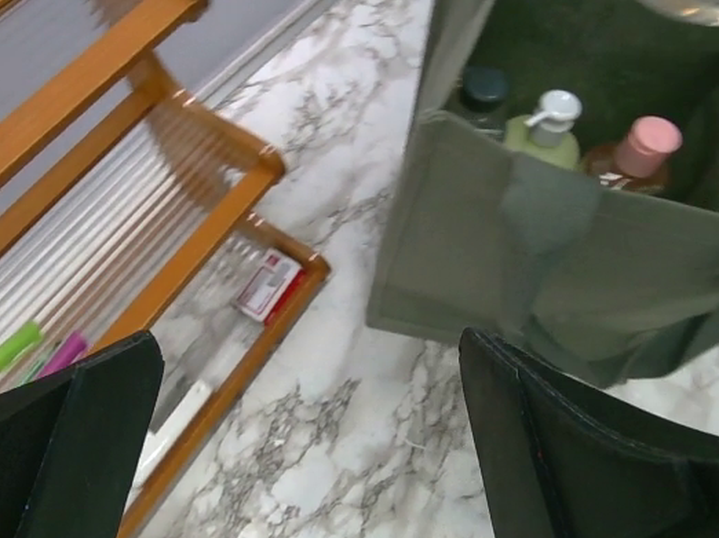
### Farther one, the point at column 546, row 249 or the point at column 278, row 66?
The point at column 278, row 66.

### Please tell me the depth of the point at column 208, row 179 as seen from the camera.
41.4 centimeters.

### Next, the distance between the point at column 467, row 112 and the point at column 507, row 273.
19.8 centimeters.

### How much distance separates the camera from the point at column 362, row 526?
44.8 centimeters.

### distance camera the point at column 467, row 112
42.8 centimeters.

